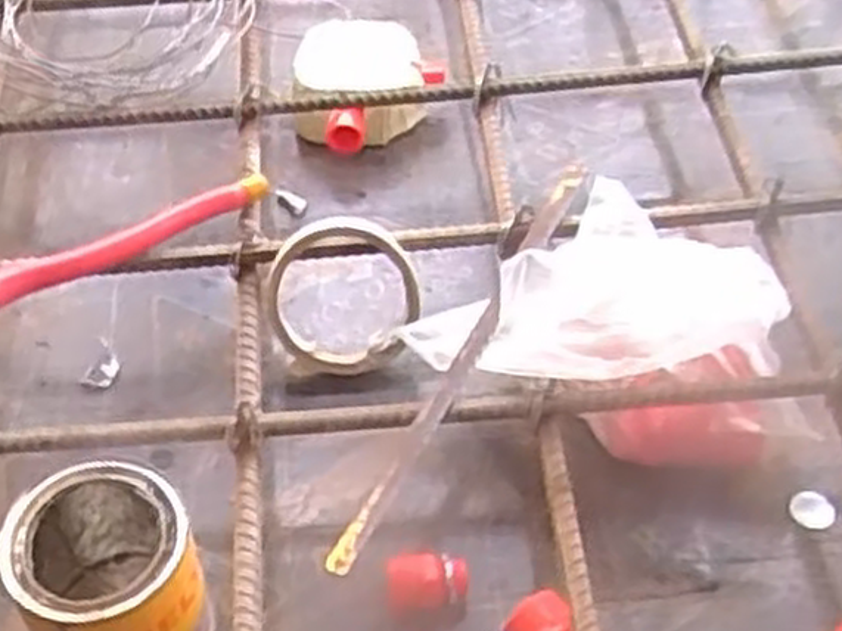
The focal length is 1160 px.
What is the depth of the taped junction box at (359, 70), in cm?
83.0
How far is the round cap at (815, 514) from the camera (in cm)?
60.9
